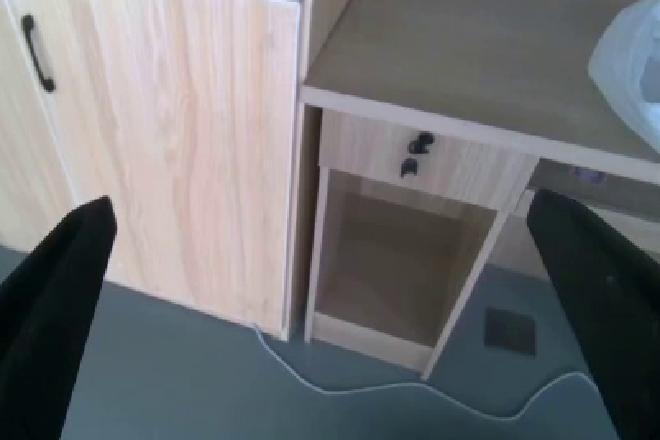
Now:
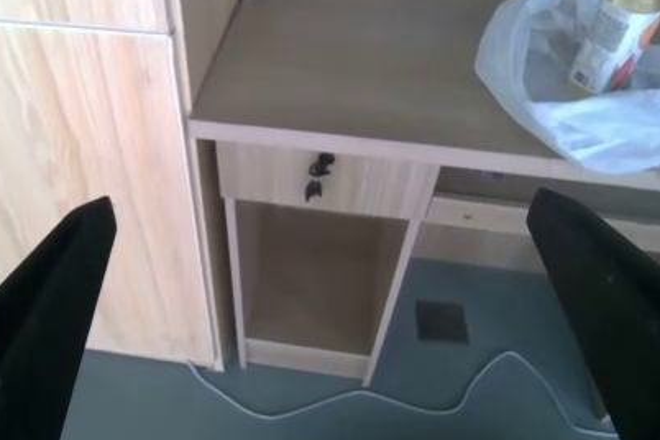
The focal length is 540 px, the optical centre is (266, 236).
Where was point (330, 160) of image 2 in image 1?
[430, 140]
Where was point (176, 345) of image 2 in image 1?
[248, 308]
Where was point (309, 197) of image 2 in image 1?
[403, 174]
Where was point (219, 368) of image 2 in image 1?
[284, 338]
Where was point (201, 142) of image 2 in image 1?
[309, 108]
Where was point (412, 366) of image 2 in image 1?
[475, 369]
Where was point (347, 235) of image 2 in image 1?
[426, 231]
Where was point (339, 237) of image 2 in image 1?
[418, 231]
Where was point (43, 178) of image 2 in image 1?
[159, 127]
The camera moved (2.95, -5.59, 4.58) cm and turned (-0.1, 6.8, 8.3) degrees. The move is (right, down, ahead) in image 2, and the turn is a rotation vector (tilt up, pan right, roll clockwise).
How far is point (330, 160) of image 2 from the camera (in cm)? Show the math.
Match in image 1: (430, 140)
Lens distortion: small
With the camera's turn undone = (430, 140) rotated by (0.1, -6.8, -8.3) degrees = (347, 124)
Shift in y = 124 - 160 = -36 px
Pixels from centre = 124 - 236 = -112 px
Depth = (focal length * move down - pixels from centre * move ahead) / shift = (540 * (-5.59) - (-112) * 4.58) / (-36) = (-3018.6 - (-512.96)) / (-36) = -2505.64 / (-36) = 69.6 cm
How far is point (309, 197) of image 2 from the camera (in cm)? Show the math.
Match in image 1: (403, 174)
Lens distortion: small
With the camera's turn undone = (403, 174) rotated by (0.1, -6.8, -8.3) degrees = (327, 160)
Shift in y = 160 - 197 = -37 px
Pixels from centre = 160 - 236 = -76 px
Depth = (focal length * move down - pixels from centre * move ahead) / shift = (540 * (-5.59) - (-76) * 4.58) / (-37) = (-3018.6 - (-348.08)) / (-37) = -2670.52 / (-37) = 72.2 cm
